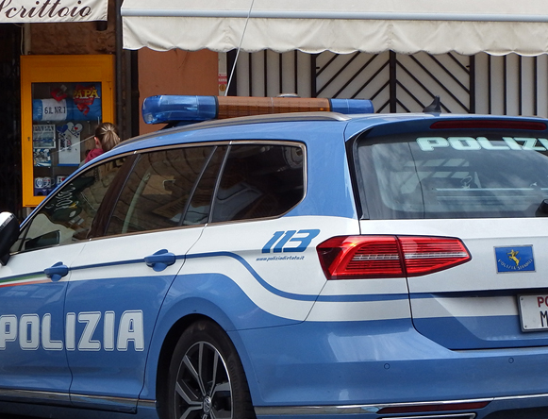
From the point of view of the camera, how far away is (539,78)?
14433 millimetres

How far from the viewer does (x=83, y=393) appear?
6428 millimetres

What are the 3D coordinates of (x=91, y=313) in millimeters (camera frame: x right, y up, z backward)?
(-876, -502, -6375)

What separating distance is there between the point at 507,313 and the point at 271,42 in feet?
24.1

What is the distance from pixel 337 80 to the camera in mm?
14431

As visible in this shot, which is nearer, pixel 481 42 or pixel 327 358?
pixel 327 358

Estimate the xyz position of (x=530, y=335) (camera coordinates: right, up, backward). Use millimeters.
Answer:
(1007, -494, -5168)

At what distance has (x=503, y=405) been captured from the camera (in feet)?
16.6

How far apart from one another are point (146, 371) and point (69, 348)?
72cm

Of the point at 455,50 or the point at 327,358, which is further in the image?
the point at 455,50

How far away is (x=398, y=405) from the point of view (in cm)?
496

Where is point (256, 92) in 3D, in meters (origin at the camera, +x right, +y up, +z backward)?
(-0.19, 1.28, -14.43)

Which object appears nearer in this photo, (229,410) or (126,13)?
(229,410)

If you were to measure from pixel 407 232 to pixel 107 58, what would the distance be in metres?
9.33

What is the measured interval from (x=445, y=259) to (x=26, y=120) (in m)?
9.57

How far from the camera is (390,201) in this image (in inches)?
204

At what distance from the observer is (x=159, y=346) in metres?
5.85

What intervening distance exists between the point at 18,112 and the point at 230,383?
31.0 feet

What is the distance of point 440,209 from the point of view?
5190 mm

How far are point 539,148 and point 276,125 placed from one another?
44.9 inches

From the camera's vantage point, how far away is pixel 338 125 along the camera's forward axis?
18.1 feet
